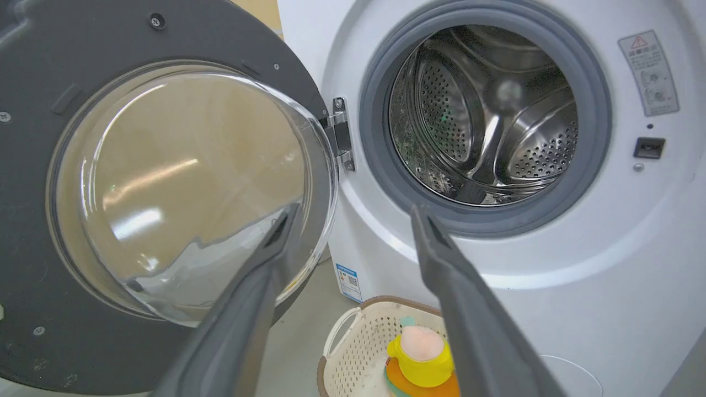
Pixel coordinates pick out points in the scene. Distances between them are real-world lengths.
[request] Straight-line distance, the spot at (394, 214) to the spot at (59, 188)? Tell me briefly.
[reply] Somewhere around 47 centimetres.
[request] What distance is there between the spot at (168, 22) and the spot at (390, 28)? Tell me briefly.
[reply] 28 centimetres
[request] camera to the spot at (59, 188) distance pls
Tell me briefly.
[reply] It's 26 centimetres away.
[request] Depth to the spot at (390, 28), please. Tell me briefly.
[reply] Around 38 centimetres.
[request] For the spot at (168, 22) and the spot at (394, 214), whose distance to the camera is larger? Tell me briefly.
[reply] Looks like the spot at (394, 214).
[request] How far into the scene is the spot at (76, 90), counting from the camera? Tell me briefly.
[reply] 27 centimetres.
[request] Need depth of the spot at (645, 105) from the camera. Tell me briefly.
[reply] Roughly 25 centimetres from the viewpoint.
